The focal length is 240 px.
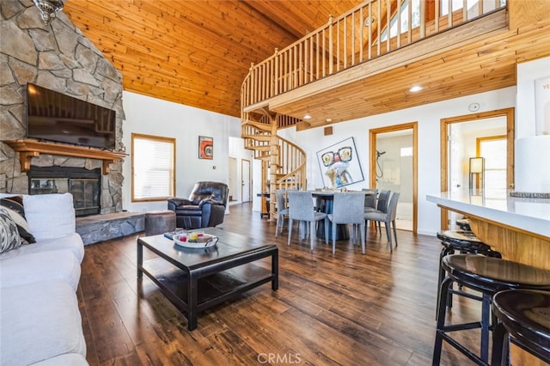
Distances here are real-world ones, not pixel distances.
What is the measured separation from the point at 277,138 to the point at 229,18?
8.54 feet

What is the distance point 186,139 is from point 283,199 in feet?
11.2

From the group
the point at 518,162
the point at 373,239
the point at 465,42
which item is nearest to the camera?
the point at 518,162

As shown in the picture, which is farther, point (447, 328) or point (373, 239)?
point (373, 239)

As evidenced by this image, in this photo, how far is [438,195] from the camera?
1611 mm

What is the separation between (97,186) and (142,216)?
1012mm

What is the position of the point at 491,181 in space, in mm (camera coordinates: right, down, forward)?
(5322, -32, 5984)

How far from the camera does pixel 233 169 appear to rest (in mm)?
9969

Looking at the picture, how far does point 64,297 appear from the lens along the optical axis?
1105mm

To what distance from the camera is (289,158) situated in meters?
6.41

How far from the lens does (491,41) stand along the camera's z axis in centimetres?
246

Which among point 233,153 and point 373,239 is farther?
point 233,153

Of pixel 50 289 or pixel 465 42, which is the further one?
pixel 465 42

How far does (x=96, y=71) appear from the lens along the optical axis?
4.42 meters

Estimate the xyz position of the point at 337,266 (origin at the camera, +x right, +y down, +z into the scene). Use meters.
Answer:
(0.70, 0.94, 2.73)

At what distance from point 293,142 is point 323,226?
328cm

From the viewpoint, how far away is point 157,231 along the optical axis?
4.06 m

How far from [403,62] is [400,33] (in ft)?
1.21

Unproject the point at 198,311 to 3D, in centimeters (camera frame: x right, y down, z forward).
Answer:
(-51, 86, 162)

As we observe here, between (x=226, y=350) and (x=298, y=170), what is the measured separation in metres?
4.65

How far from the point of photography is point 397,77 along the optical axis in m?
3.26

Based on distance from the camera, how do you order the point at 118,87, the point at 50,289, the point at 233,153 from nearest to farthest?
the point at 50,289, the point at 118,87, the point at 233,153

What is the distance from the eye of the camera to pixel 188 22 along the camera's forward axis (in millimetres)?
4598
